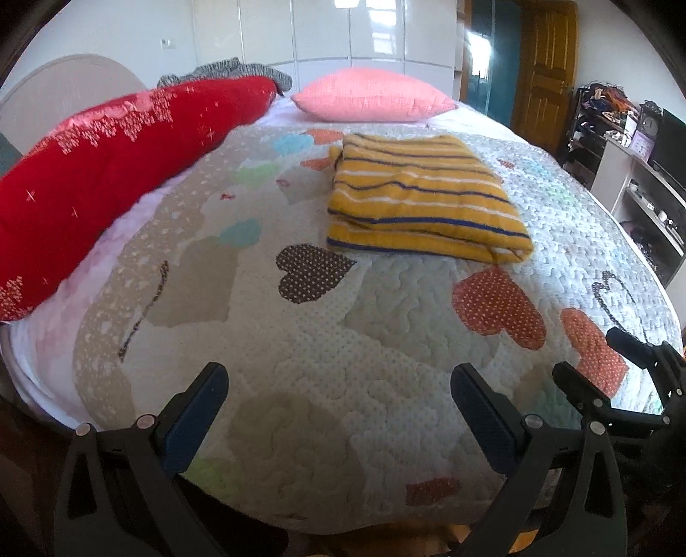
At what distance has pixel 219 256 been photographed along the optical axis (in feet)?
0.825

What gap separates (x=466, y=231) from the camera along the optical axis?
0.219 m

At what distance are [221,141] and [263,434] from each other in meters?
0.623

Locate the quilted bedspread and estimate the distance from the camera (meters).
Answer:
(386, 326), 0.189 meters

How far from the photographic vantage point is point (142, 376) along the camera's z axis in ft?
0.527

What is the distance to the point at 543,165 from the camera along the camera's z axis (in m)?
0.452

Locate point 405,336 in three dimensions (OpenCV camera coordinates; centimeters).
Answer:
(4.7, 3.6, 18.3)

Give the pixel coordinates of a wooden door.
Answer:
[545,64]

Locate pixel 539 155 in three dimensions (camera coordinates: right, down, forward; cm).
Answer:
(54.4, -35.6, 49.6)

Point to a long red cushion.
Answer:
(107,172)

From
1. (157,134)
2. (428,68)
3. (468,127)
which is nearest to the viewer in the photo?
(157,134)

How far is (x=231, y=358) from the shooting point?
172 mm

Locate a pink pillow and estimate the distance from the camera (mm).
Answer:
(373, 97), 528 mm

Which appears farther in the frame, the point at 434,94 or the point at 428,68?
the point at 428,68

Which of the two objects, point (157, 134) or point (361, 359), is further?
point (157, 134)

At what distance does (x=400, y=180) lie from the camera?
24.0 cm

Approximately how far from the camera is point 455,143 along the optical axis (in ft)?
1.018

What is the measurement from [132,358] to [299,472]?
0.165 metres

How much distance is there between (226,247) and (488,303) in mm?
262

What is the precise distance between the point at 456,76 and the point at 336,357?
2.744 metres

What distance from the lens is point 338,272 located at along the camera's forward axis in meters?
0.231
